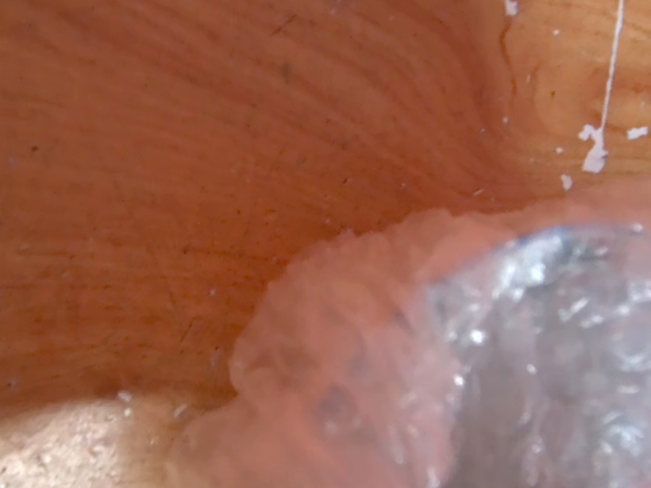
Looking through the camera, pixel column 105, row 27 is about 0.095 meters away.
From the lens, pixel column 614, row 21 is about 0.174 meters away.
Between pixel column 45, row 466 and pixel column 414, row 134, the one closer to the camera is pixel column 45, row 466.
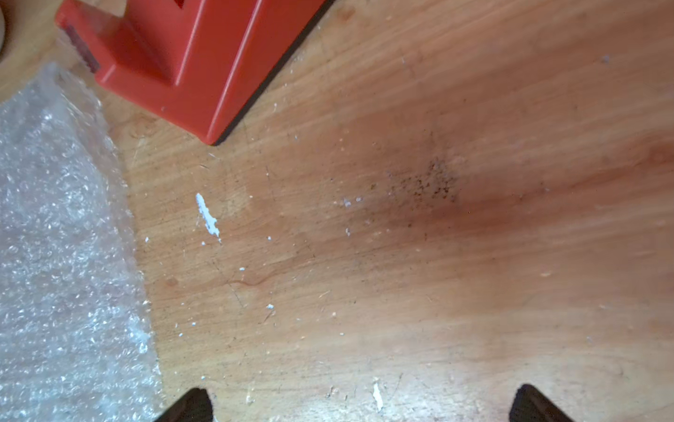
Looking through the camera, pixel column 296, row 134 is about 0.183 meters away.
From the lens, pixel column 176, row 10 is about 0.149 meters away.
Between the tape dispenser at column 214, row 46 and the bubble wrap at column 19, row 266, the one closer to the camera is the tape dispenser.
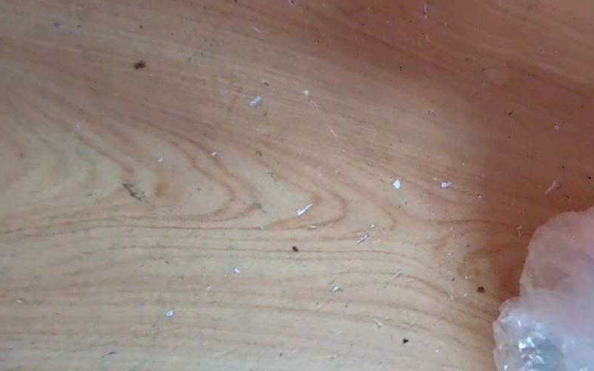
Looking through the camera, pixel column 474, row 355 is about 0.185 meters away.
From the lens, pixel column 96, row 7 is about 0.176 meters away.
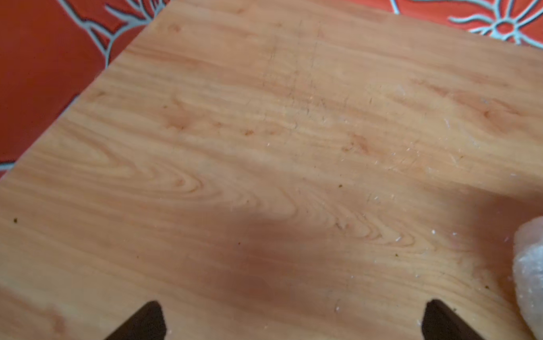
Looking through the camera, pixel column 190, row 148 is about 0.257 meters away.
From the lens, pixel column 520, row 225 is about 0.221 meters away.
